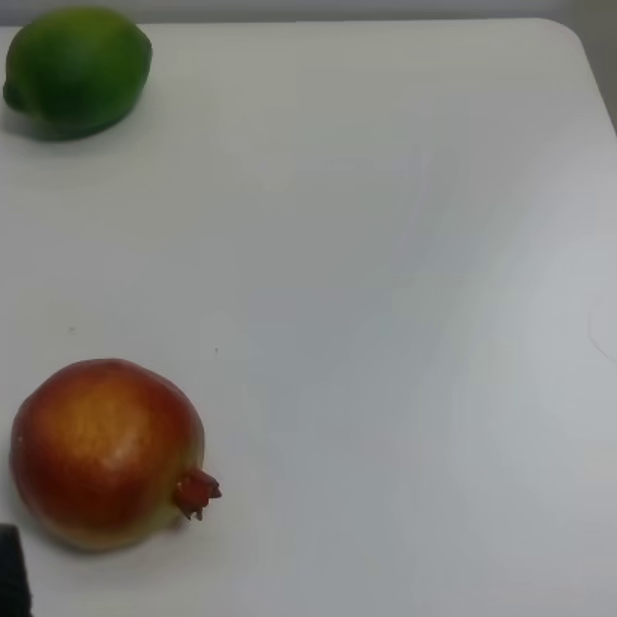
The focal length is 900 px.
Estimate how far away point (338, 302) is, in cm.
46.7
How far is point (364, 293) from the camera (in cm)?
47.0
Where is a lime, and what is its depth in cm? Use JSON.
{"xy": [77, 68], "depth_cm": 50.2}
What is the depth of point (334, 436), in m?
0.412
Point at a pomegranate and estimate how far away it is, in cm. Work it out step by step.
Position in the image: (105, 451)
Opposite edges: (73, 363), (142, 541)
Size in the image = √((142 - 73)² + (541 - 363)²) = 191 px
True size ≈ 7.6 cm
Depth = focal length · true size / size in the image = 900 · 7.6 / 191 = 35.8 cm
